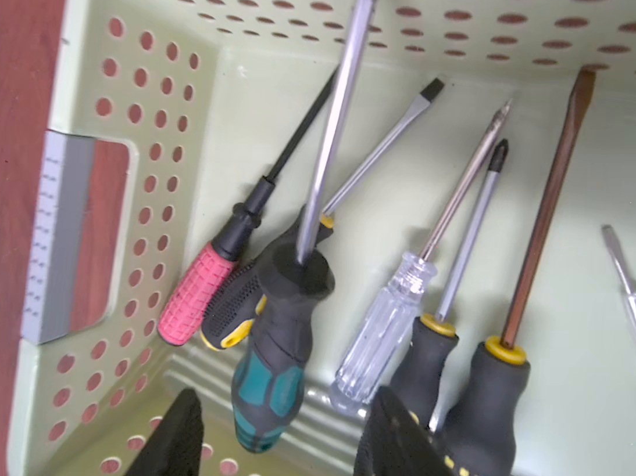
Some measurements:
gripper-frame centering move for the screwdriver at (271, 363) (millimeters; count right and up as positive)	-10, -45
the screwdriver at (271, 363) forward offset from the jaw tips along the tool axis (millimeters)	53
